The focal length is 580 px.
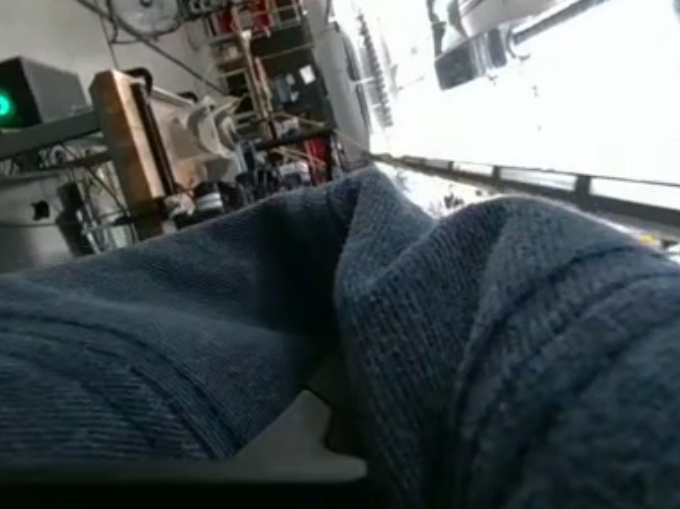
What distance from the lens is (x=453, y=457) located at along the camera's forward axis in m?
0.068

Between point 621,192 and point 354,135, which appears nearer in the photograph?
point 621,192

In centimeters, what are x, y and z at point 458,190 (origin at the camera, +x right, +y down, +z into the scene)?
(93.6, -50.6, 459.7)

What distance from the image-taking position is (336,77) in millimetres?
5056

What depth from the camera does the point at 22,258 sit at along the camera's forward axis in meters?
2.161

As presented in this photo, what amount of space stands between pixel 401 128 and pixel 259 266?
5110 mm

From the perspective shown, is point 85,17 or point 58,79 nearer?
point 58,79

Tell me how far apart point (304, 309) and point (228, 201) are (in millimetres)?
1329

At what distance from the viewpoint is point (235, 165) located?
6.235 feet

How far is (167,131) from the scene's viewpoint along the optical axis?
1.668 meters

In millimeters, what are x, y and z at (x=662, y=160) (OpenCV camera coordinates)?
(1482, -433, 2639)

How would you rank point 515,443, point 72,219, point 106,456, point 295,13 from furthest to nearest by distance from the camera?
point 295,13, point 72,219, point 106,456, point 515,443

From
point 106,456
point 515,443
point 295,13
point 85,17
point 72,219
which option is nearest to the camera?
point 515,443

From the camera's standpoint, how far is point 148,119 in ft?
5.090

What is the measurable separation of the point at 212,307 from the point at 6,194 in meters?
2.285

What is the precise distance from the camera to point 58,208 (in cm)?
230.7

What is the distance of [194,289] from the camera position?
13.7 centimetres

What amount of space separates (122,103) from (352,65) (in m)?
3.886

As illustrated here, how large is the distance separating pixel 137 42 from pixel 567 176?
11.426 feet

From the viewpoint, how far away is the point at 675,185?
208.8 centimetres

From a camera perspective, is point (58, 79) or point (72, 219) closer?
point (58, 79)

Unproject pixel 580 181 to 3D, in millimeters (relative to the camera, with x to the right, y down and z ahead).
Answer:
(1153, -350, 2773)
